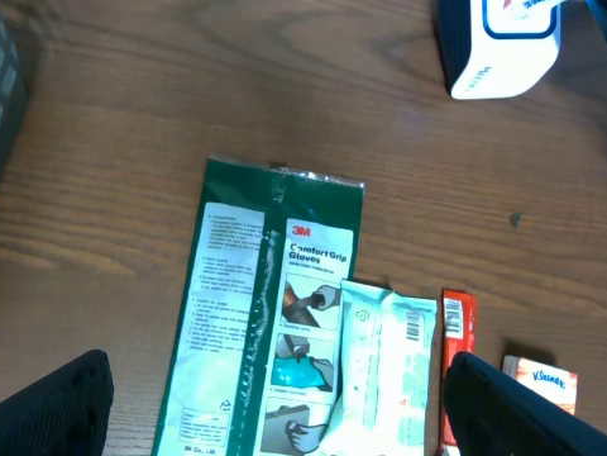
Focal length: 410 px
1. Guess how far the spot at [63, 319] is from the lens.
30.4 cm.
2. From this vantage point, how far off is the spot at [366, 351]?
31.9 cm.
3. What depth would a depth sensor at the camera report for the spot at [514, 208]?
40.4 cm.
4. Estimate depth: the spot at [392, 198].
38.2 cm.
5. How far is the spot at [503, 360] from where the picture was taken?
36.3 cm.
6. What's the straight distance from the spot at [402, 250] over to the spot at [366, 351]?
10.0 cm.
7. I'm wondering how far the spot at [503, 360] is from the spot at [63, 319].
36.5 cm.
